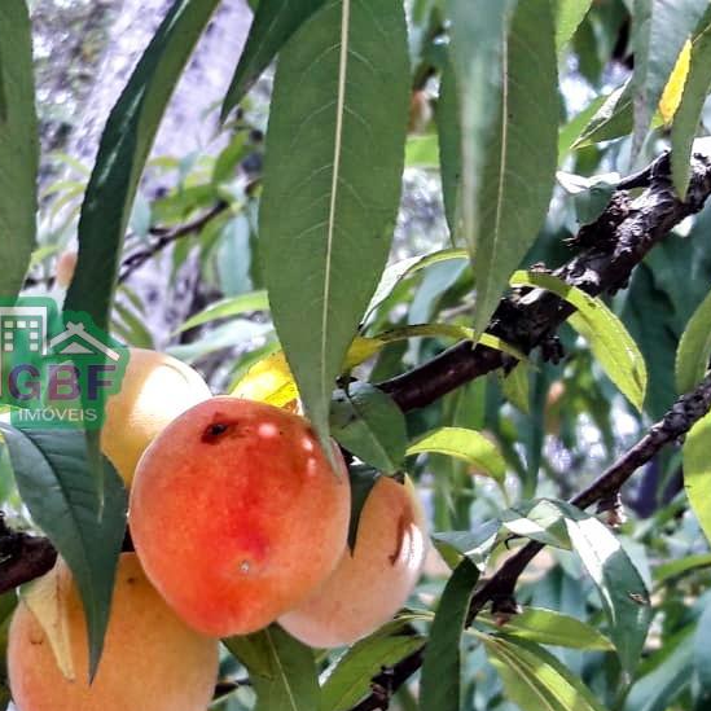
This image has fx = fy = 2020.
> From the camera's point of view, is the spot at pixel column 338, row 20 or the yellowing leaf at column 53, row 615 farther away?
The yellowing leaf at column 53, row 615
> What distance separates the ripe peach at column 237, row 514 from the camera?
Approx. 53.7 cm
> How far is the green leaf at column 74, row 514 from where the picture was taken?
Approx. 52.7 cm
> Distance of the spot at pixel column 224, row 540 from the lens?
Approx. 53.2 cm
